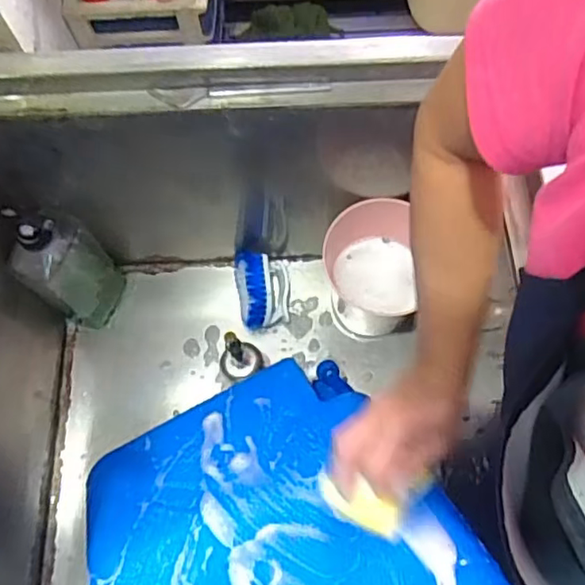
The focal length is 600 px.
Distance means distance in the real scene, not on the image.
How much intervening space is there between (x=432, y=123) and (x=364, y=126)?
18.1cm

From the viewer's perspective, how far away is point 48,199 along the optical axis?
2.364 ft

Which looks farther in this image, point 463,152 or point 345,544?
point 345,544

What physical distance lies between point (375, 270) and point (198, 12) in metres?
0.39

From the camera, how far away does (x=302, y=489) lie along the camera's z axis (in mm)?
564

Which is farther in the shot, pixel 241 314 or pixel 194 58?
pixel 241 314

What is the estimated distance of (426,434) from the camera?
1.600ft

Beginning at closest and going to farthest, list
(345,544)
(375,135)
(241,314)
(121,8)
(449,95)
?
(449,95), (345,544), (375,135), (121,8), (241,314)

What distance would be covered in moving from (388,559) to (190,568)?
0.566 feet

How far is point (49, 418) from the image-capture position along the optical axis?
2.775ft

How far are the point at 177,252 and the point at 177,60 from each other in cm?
42.3

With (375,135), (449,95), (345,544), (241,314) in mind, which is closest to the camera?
(449,95)

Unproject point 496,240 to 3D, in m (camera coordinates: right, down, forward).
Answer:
(0.163, -0.042, 0.469)

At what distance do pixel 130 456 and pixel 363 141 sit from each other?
43.2 centimetres

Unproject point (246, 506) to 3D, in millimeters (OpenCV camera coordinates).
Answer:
(-41, 192, 570)

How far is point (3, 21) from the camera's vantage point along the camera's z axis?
20.91 inches

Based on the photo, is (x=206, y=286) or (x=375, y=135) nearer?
(x=375, y=135)

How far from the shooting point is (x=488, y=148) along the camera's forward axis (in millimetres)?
303

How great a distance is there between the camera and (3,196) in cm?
67.5

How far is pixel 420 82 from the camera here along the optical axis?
0.55 metres

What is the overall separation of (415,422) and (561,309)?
25.0 cm

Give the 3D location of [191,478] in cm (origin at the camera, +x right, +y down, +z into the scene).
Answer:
(-9.9, 18.2, 62.2)

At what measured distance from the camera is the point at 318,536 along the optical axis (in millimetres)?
521
